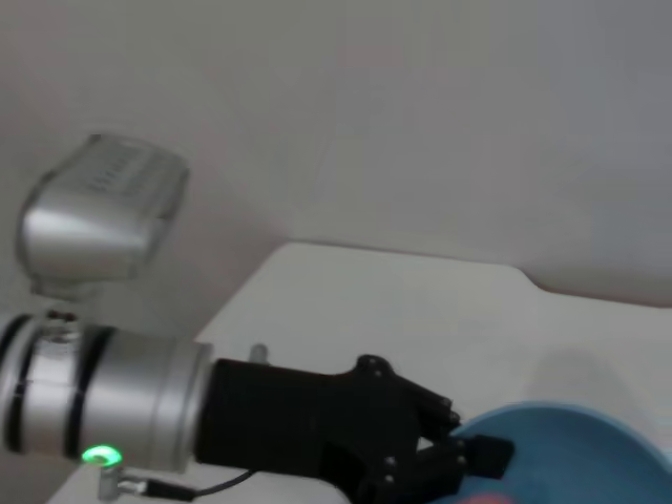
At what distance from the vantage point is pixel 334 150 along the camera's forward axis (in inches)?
22.82

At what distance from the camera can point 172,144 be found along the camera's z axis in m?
0.717
